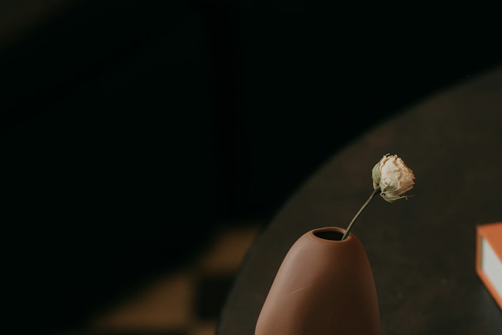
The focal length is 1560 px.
Grasp planning: width of the dried white rose at (387, 183)? 2.9 centimeters
what depth is the dried white rose at (387, 183) at 106.5 centimeters
